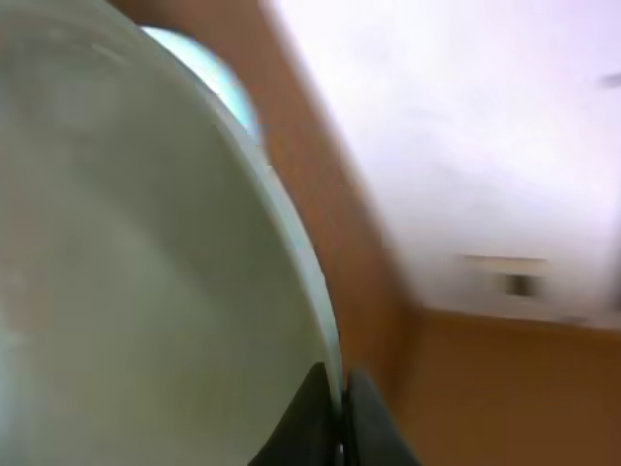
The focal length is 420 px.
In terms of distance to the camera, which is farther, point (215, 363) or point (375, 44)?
point (375, 44)

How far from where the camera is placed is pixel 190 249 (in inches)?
4.47

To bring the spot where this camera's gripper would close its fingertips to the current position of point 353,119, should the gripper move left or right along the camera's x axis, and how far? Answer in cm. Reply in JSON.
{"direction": "right", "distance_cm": 5.2}

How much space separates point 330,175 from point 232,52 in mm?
246

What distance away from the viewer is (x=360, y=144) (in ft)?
1.930

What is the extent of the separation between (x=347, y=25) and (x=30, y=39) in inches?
15.29

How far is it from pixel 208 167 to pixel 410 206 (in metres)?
0.595

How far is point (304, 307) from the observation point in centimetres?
10.1

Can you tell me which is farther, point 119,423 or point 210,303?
point 119,423

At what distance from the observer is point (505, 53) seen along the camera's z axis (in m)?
0.413

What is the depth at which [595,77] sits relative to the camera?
403mm

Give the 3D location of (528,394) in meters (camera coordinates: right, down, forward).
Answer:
(0.415, 0.307, 0.770)

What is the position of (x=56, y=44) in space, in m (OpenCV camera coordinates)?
(-0.065, -0.049, 0.111)

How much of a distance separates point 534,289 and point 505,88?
455mm

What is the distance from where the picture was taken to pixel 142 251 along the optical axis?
12.3 cm

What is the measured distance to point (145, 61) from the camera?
10.1 centimetres

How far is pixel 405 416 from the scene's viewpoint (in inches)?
33.02

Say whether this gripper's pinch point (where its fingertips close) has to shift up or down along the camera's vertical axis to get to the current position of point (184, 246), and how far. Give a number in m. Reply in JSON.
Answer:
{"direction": "up", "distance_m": 0.031}

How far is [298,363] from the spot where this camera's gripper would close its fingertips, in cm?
1.4

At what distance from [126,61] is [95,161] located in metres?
0.032

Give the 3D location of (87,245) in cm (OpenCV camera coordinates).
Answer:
(-6.8, 0.4, 13.3)

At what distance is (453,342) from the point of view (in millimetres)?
885

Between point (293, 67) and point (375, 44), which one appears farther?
point (293, 67)

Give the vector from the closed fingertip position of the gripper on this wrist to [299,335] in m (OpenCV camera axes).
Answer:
(-0.008, -0.009, 0.009)

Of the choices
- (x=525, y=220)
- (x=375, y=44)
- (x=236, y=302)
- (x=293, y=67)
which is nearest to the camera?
(x=236, y=302)

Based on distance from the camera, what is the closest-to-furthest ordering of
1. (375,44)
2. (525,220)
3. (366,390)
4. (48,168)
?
(366,390) → (48,168) → (375,44) → (525,220)

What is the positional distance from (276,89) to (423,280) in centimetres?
51.9
